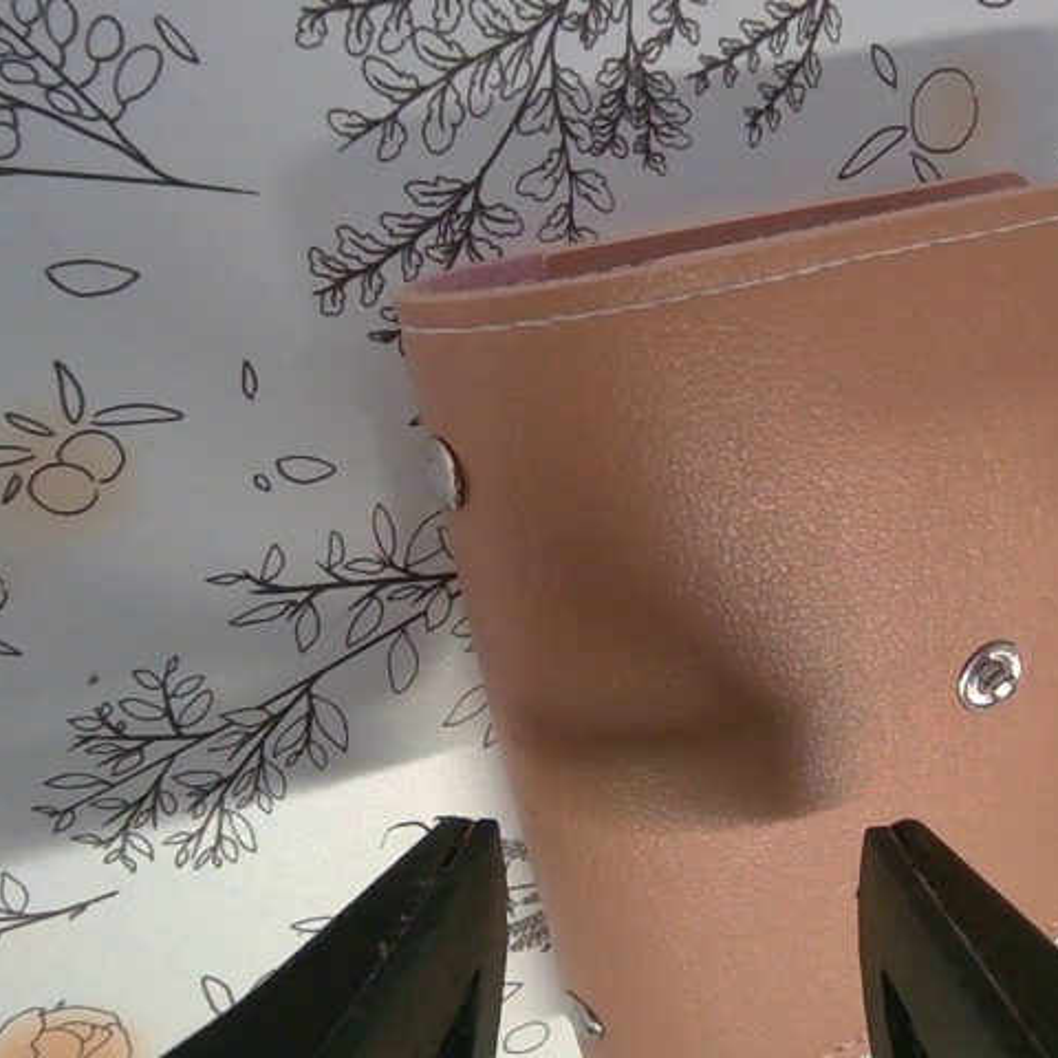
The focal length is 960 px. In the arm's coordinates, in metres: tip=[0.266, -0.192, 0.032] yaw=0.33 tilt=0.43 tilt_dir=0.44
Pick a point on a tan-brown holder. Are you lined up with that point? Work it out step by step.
Tan-brown holder: pixel (799, 419)
Spot straight below the gripper: (666, 837)
Error right in the picture: about 0.013 m
Error up in the picture: about 0.044 m
Picture right, in the arm's axes = (cos(yaw), sin(yaw)) = (cos(0.33), sin(0.33)) = (0.946, 0.324)
Picture up, in the arm's axes = (-sin(yaw), cos(yaw)) = (-0.324, 0.946)
Move = error right * picture right + error up * picture up = 0.013 * (0.946, 0.324) + 0.044 * (-0.324, 0.946) = (-0.002, 0.046) m
Goal = tip + move = (0.266, -0.192) + (-0.002, 0.046) = (0.264, -0.146) m
Distance to move = sqrt((-0.002)^2 + 0.046^2) = 0.046 m
Lined up (within 0.02 m)? 0.046 >= 0.02, so no
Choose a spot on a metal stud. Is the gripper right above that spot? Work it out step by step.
Metal stud: pixel (992, 671)
Spot straight below the gripper: (666, 837)
Error right in the picture: about 0.039 m
Error up in the picture: about 0.012 m
Picture right, in the arm's axes = (cos(yaw), sin(yaw)) = (cos(0.33), sin(0.33)) = (0.946, 0.324)
Picture up, in the arm's axes = (-sin(yaw), cos(yaw)) = (-0.324, 0.946)
Move = error right * picture right + error up * picture up = 0.039 * (0.946, 0.324) + 0.012 * (-0.324, 0.946) = (0.033, 0.024) m
Goal = tip + move = (0.266, -0.192) + (0.033, 0.024) = (0.299, -0.168) m
Distance to move = sqrt(0.033^2 + 0.024^2) = 0.041 m
Lined up (within 0.02 m)? 0.041 >= 0.02, so no
